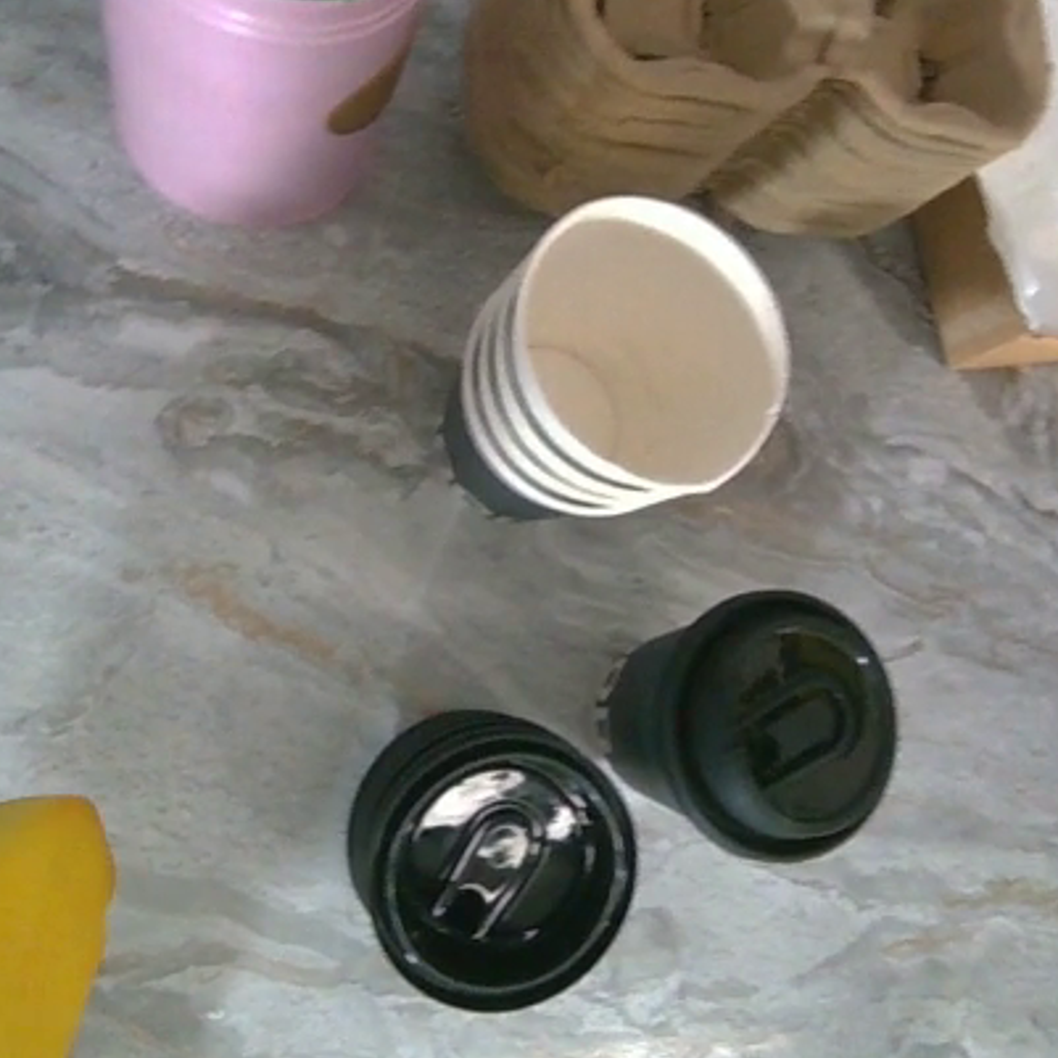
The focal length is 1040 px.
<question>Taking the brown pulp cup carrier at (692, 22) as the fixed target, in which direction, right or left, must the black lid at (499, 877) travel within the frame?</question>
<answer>Right</answer>
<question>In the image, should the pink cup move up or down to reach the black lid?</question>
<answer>Down</answer>
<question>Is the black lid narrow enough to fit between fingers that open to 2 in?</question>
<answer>No</answer>
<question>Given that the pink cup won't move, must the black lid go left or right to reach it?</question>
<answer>Left</answer>
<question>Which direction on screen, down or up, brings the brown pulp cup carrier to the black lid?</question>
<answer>Down</answer>
